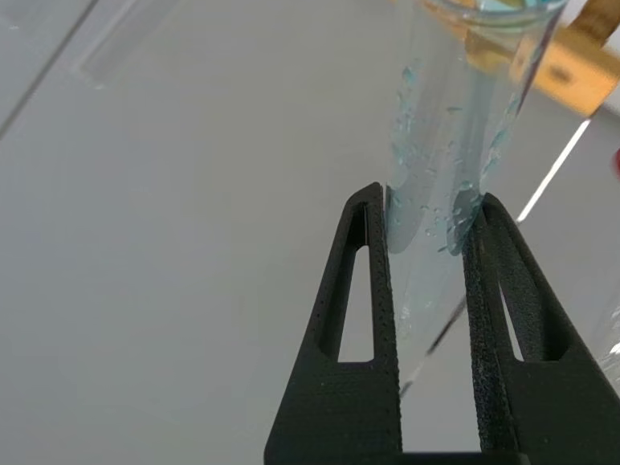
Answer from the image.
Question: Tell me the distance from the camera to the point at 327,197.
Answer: 41.0 cm

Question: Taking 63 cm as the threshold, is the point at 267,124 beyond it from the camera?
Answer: Nope

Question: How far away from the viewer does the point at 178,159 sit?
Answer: 44.1 cm

